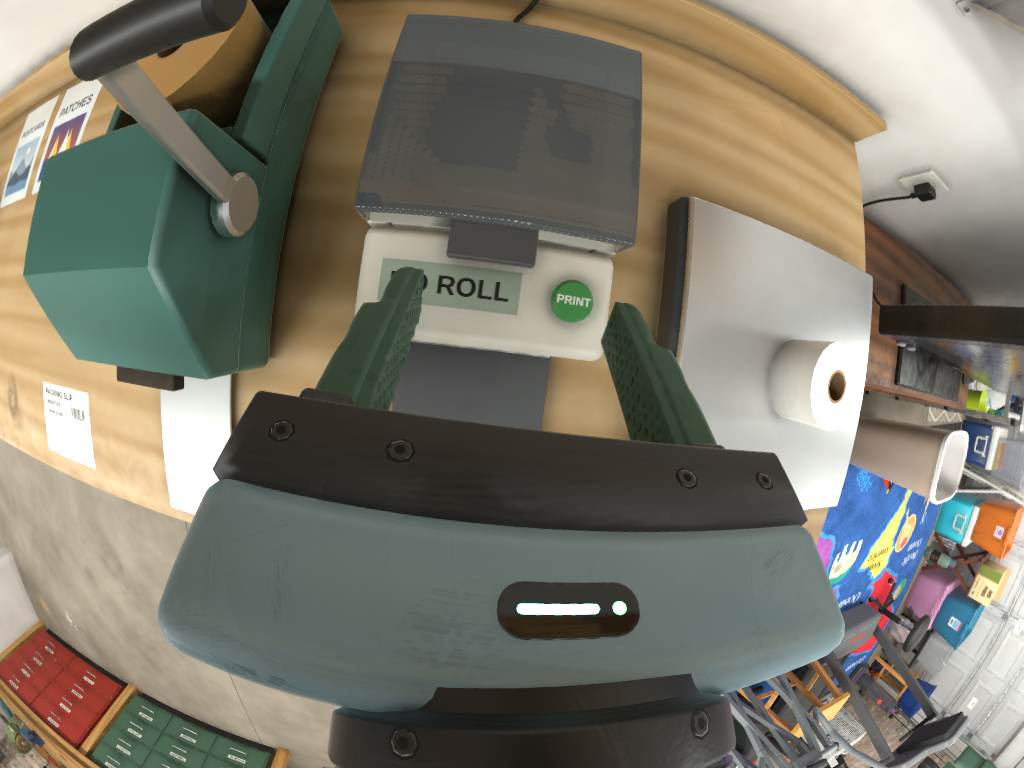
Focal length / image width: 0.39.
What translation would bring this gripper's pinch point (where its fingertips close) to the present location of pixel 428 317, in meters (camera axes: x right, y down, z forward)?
(-0.052, -0.009, 0.079)

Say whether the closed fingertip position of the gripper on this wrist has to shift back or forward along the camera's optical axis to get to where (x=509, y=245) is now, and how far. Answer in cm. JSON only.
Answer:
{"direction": "forward", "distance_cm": 6.0}

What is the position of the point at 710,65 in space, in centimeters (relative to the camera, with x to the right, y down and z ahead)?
(23.9, -38.3, 32.3)

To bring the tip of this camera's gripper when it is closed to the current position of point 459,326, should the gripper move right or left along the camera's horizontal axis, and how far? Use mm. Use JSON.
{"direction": "left", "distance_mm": 33}

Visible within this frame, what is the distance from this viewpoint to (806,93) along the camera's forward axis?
313 millimetres

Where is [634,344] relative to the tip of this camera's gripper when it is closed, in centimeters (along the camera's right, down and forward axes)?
(3.8, 1.7, -2.4)

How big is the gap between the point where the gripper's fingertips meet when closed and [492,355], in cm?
18.1

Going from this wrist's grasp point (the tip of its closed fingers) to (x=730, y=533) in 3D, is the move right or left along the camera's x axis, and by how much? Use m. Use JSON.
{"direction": "right", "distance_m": 0.036}

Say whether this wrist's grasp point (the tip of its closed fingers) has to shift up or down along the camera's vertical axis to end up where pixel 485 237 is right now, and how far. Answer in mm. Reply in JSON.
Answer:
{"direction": "up", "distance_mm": 51}

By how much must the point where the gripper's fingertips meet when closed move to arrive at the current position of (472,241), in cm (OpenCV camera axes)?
(-2.4, -4.8, 5.8)

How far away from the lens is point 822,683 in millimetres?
1632

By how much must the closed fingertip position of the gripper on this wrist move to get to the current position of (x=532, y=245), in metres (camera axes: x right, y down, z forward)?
(0.009, -0.047, 0.062)

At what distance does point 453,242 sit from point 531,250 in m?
0.043

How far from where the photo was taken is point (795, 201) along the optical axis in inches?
14.01

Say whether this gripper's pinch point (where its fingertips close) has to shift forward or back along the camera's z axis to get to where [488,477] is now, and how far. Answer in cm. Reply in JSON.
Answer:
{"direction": "back", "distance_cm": 9.0}

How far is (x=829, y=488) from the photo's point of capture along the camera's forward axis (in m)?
0.352

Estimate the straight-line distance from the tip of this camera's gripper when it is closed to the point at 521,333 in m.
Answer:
0.087

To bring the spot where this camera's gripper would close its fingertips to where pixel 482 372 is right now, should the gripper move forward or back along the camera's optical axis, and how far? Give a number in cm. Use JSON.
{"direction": "forward", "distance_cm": 18.1}

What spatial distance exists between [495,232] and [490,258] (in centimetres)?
1.5
